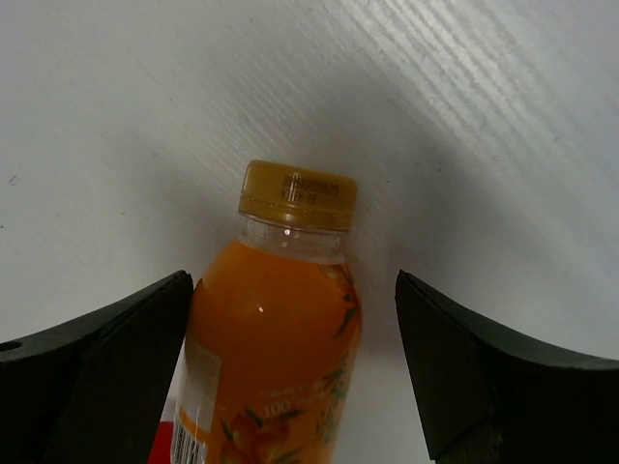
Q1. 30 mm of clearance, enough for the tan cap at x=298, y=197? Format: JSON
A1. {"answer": true}

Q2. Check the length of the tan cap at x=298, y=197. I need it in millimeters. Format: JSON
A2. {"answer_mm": 38}

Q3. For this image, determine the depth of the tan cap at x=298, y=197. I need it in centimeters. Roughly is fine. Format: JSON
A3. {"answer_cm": 11}

